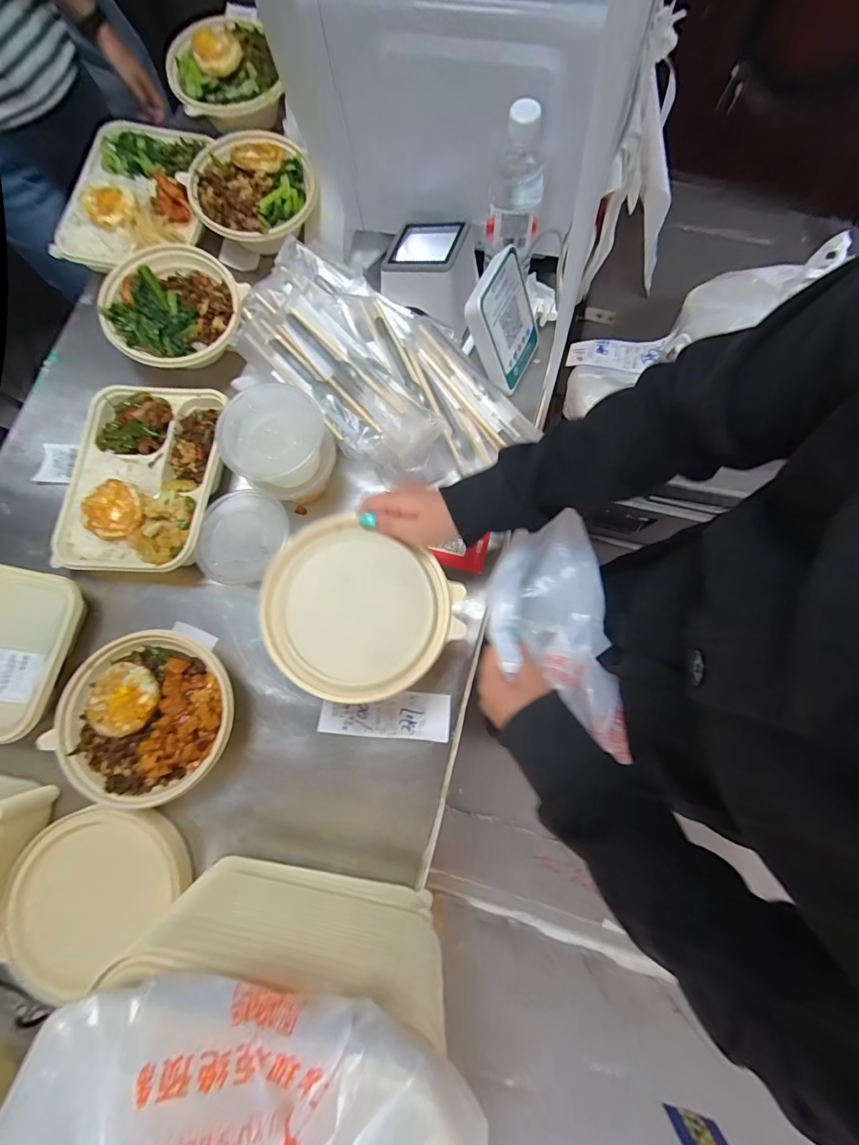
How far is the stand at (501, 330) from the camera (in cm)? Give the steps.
Edge pixels: (486, 269), (515, 391)
Actual size ~ 15.6 cm
Apparent size = sqrt((515 - 486)**2 + (391 - 269)**2) = 125 px
Focal length ~ 430 px
Depth = focal length * actual size / apparent size = 430 * 15.6 / 125 = 53.7 cm
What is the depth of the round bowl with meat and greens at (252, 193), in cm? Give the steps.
Edge pixels: (187, 191), (317, 191)
Actual size ~ 18.8 cm
Apparent size = 317 - 187 = 130 px
Depth = focal length * actual size / apparent size = 430 * 18.8 / 130 = 62.2 cm
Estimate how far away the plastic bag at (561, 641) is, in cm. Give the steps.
Edge pixels: (573, 511), (616, 760)
Actual size ~ 26.4 cm
Apparent size = sqrt((616 - 573)**2 + (760 - 511)**2) = 253 px
Depth = focal length * actual size / apparent size = 430 * 26.4 / 253 = 44.9 cm
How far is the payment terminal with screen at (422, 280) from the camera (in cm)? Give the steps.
Edge pixels: (459, 221), (459, 340)
Actual size ~ 15.8 cm
Apparent size = 340 - 221 = 119 px
Depth = focal length * actual size / apparent size = 430 * 15.8 / 119 = 57.1 cm
